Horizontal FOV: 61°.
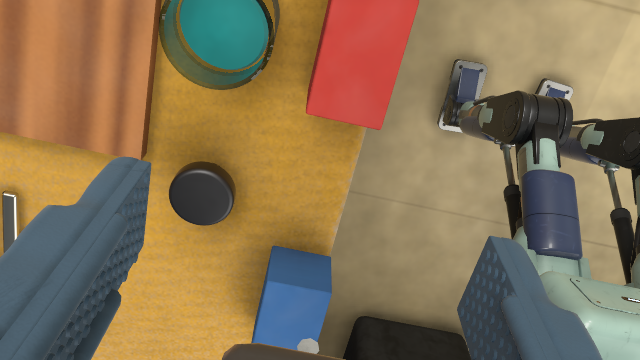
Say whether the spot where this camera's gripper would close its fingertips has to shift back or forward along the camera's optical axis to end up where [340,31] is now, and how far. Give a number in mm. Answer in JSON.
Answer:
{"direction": "forward", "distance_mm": 232}

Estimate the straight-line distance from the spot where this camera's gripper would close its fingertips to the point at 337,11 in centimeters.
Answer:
26.3

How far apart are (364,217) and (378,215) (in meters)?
0.035

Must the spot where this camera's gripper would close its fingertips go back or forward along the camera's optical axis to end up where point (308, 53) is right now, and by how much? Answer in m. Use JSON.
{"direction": "forward", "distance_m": 0.299}

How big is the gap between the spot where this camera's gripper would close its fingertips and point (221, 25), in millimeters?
262

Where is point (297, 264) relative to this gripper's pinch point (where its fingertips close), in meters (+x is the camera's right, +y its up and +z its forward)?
(-0.020, -0.063, 0.362)

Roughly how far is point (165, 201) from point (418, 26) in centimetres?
81.9

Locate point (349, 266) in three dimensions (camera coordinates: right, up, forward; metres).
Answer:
(0.078, -0.228, 1.444)

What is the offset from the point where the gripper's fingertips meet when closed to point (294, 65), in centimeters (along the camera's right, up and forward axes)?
(-2.0, 11.4, 30.3)

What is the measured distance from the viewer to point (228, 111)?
0.479 m

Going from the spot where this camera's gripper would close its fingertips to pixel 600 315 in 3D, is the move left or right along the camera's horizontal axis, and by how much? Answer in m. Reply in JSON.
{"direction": "right", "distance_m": 0.248}

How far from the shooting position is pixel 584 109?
1.247 metres

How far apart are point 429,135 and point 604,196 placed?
1.544ft

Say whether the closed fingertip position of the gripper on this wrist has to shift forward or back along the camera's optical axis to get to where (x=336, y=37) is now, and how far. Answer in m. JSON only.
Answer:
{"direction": "forward", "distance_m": 0.234}

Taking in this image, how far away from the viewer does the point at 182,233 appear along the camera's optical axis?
0.535 m

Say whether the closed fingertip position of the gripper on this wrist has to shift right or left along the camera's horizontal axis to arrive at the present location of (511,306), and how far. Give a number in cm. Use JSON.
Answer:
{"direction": "right", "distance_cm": 4.6}

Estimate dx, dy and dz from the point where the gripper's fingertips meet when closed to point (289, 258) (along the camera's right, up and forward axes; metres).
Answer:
(-0.027, -0.058, 0.368)

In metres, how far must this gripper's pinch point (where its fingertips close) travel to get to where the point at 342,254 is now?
1.284

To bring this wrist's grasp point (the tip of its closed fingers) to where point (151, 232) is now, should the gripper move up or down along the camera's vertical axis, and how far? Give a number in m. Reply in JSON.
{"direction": "down", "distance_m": 0.034}

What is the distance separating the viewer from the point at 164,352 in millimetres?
603
